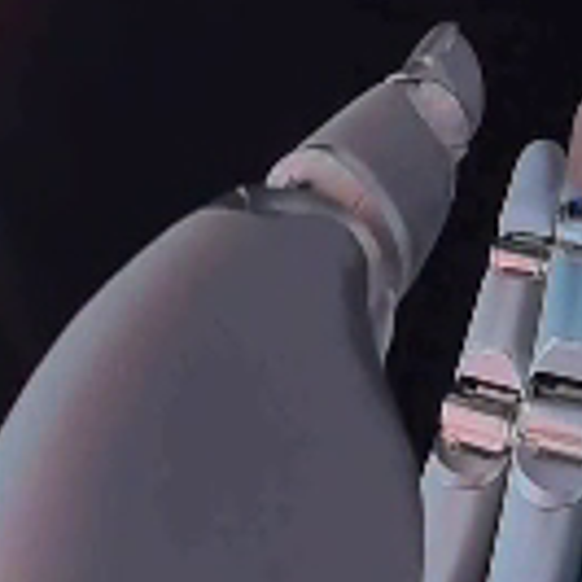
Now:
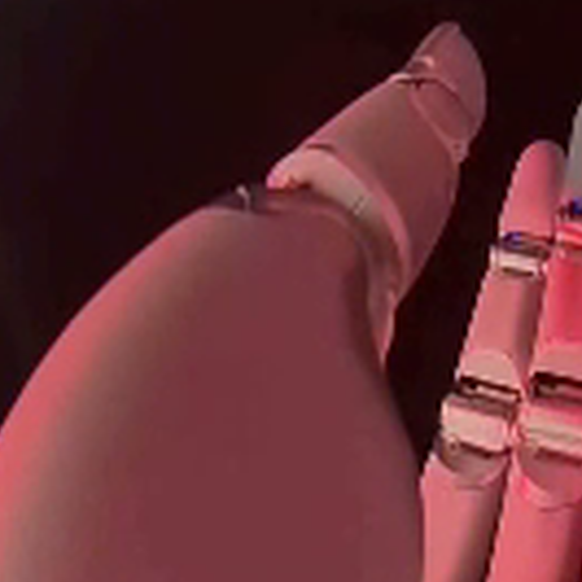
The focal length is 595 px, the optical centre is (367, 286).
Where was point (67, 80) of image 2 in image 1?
[80, 113]
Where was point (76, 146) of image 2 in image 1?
[87, 180]
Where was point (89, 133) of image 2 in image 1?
[100, 168]
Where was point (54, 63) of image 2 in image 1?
[68, 94]
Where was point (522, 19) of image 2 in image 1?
[531, 80]
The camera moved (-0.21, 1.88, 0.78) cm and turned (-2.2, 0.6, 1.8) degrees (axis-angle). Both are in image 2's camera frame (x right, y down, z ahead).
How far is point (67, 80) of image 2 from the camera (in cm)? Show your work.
Match in image 1: (80, 113)
Lens distortion: too large to triangulate
Depth by eye ≈ 78.2 cm
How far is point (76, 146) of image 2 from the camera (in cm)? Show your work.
Match in image 1: (87, 180)
Lens distortion: too large to triangulate
Depth by eye ≈ 74.0 cm
